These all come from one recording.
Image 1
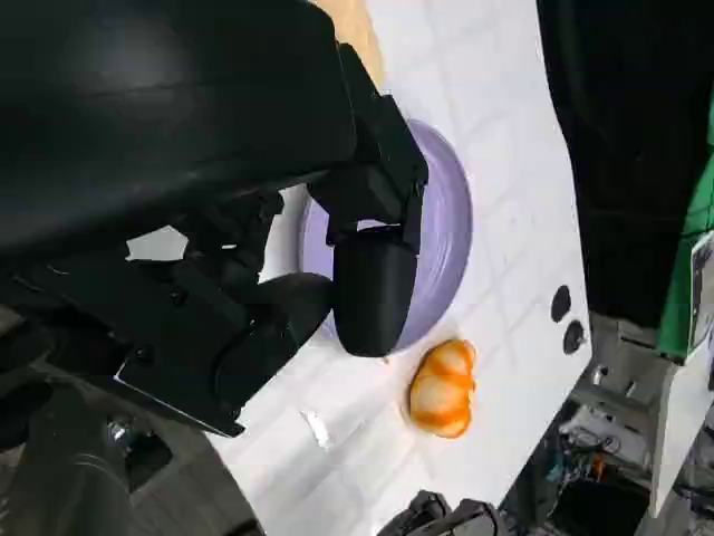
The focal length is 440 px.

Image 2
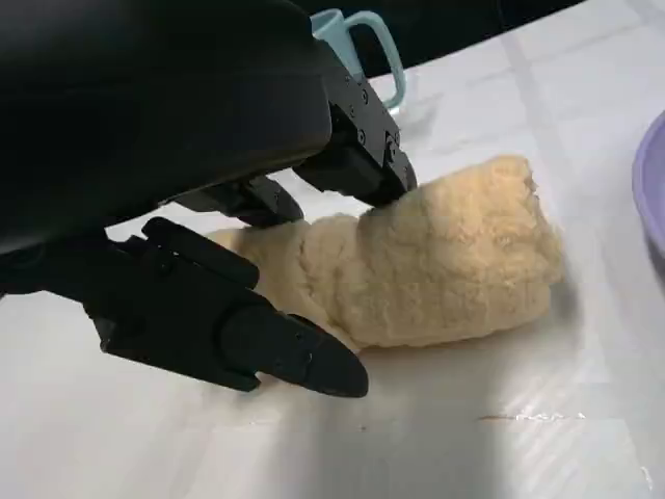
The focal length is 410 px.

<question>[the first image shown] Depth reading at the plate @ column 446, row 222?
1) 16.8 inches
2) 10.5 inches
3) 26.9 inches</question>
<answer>1</answer>
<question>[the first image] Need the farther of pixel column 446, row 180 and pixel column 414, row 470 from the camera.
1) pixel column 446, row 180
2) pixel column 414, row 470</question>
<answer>2</answer>
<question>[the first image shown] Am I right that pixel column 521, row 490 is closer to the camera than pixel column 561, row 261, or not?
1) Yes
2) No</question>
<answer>2</answer>
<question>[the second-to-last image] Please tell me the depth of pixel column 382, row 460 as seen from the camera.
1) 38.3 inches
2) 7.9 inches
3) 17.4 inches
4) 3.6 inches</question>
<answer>3</answer>
